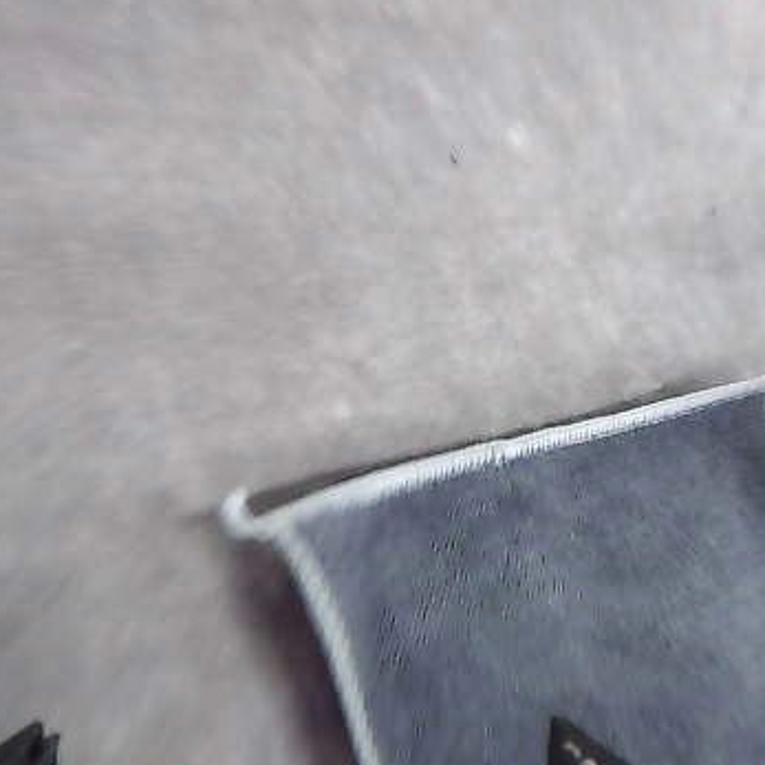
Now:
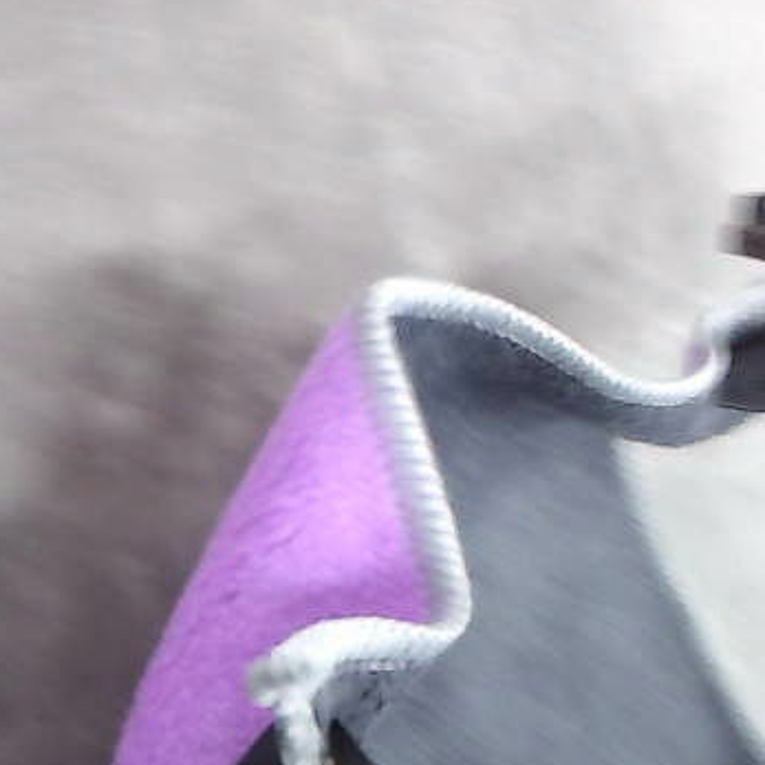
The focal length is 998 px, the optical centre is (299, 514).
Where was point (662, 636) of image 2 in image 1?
out of view
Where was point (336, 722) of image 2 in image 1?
on the gripper
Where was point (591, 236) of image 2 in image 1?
out of view
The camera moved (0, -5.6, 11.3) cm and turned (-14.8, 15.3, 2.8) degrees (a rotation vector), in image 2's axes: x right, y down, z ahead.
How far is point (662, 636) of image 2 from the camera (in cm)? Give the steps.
Match in image 1: out of view, so can't triangulate
Depth by eye ≈ 27.9 cm
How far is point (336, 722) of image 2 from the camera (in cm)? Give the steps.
Match in image 1: it moves with the camera, so can't triangulate
Depth by eye ≈ 12.3 cm
